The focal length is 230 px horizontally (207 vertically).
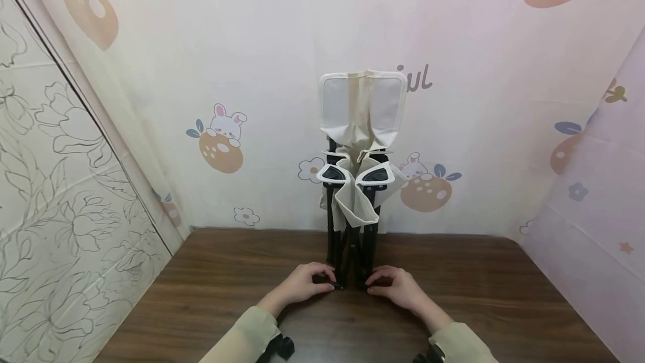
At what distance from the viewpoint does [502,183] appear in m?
0.598

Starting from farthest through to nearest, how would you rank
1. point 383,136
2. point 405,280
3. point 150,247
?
point 150,247 > point 405,280 > point 383,136

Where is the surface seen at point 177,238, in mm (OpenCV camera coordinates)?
(-421, 194, 726)

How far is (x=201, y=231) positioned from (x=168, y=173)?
0.820 feet

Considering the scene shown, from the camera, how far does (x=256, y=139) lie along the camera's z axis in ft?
1.903

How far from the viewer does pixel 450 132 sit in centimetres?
56.6

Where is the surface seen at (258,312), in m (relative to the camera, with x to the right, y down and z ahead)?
(-0.110, 0.286, 0.463)

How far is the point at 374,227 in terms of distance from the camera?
1.680 ft

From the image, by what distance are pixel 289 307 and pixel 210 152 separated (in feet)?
1.549

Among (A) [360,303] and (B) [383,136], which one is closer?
(B) [383,136]

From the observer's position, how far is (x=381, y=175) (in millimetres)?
403

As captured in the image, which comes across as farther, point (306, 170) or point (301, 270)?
point (306, 170)

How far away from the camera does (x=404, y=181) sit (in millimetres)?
447

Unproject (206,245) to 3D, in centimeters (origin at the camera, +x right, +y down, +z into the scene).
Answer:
(-33.0, 21.5, 71.7)

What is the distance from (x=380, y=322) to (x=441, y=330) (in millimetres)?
121

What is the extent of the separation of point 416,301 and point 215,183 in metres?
0.603

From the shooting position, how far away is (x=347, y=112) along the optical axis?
1.367 ft

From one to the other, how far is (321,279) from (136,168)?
1.739 ft

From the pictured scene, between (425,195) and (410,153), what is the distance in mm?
149

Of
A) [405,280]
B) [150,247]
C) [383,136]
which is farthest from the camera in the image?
[150,247]

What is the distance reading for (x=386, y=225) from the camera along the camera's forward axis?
72.1 cm

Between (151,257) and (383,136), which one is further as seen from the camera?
(151,257)

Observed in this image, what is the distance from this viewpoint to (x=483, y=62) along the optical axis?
1.636 feet
